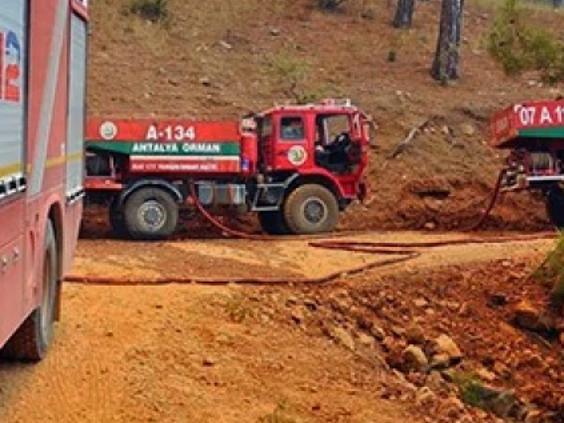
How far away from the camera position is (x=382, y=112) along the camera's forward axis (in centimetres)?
2333

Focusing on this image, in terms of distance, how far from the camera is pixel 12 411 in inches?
235

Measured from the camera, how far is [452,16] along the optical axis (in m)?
25.0

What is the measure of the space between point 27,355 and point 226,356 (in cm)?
155

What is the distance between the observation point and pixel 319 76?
1013 inches

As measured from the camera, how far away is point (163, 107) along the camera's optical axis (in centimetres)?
2215

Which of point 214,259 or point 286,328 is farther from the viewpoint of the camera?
point 214,259

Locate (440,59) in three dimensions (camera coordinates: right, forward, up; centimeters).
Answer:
(377, 2574, 364)

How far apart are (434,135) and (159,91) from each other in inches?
233

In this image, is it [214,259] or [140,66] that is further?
[140,66]

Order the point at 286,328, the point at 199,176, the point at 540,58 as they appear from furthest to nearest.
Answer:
the point at 199,176 → the point at 540,58 → the point at 286,328

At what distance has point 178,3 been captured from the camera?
2838 cm

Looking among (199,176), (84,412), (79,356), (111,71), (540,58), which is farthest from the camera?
(111,71)

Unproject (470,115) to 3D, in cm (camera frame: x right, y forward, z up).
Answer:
(411, 2375, 212)

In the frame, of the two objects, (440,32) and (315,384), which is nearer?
(315,384)

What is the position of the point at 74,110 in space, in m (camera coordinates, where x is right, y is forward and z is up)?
(-1.57, 7.98, 0.77)

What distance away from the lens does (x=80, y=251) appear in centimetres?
1392

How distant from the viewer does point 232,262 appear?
518 inches

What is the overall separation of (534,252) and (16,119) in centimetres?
1104

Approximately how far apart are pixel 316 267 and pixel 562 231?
6.37 metres

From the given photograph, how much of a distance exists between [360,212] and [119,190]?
5347 mm

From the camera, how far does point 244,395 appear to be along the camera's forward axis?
690cm

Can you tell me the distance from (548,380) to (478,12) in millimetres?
26082
